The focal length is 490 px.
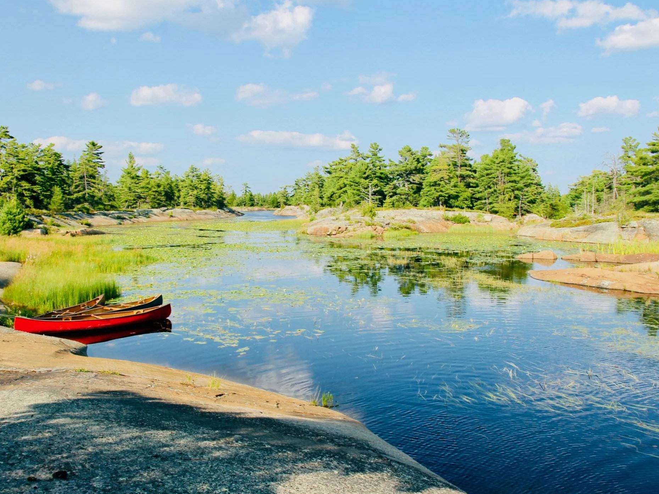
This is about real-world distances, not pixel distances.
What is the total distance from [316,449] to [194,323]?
37.3 feet

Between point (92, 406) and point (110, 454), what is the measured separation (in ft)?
6.15

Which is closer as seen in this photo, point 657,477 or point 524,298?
point 657,477

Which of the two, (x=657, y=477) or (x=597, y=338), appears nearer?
(x=657, y=477)

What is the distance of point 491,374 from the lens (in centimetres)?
1180

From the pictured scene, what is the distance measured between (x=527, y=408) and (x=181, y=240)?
1741 inches

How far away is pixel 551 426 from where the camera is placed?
8911 mm

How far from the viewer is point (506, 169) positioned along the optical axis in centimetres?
7589

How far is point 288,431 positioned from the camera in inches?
274

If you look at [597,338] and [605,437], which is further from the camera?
[597,338]

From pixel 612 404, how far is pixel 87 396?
387 inches

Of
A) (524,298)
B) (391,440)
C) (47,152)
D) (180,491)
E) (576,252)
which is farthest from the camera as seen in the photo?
(47,152)

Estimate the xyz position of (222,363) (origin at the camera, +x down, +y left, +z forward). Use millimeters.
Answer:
(3031, 2772, 12698)

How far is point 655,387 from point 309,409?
7.90 metres

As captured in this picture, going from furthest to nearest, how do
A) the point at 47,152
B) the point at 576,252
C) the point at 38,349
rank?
1. the point at 47,152
2. the point at 576,252
3. the point at 38,349

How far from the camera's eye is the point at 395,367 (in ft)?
40.7

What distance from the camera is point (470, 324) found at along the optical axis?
16719mm

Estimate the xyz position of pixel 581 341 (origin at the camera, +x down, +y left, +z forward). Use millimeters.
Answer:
(2881, -7639, 14576)

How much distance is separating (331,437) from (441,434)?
8.41 feet

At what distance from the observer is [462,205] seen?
7782 cm

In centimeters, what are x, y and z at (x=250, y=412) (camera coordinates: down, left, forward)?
(267, 128, 788)

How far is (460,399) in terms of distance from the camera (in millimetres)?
10270

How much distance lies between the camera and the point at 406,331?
15.9 metres
